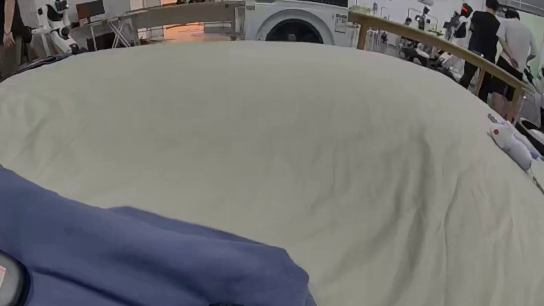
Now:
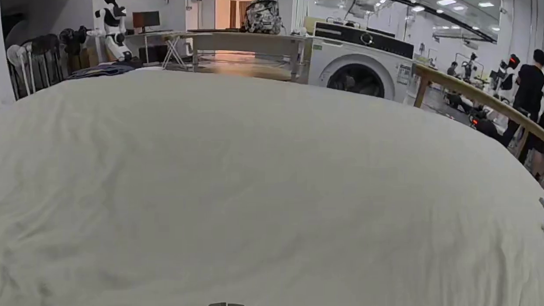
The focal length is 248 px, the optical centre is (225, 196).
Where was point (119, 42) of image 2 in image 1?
[64, 36]
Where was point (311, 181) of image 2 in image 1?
[203, 100]
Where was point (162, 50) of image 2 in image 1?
[109, 37]
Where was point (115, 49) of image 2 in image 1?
[62, 43]
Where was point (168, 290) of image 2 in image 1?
[58, 192]
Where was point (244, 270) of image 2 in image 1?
[120, 167]
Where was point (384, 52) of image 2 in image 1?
[318, 4]
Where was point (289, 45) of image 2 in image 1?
[224, 10]
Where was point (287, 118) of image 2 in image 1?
[200, 63]
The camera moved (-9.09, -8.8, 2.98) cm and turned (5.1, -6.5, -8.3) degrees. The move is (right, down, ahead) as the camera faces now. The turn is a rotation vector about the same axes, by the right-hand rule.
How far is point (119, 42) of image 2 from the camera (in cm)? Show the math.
Match in image 1: (64, 36)
Lens distortion: too large to triangulate
Estimated depth ≈ 309.3 cm
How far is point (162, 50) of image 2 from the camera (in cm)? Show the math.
Match in image 1: (109, 37)
Lens distortion: too large to triangulate
Estimated depth ≈ 483.0 cm
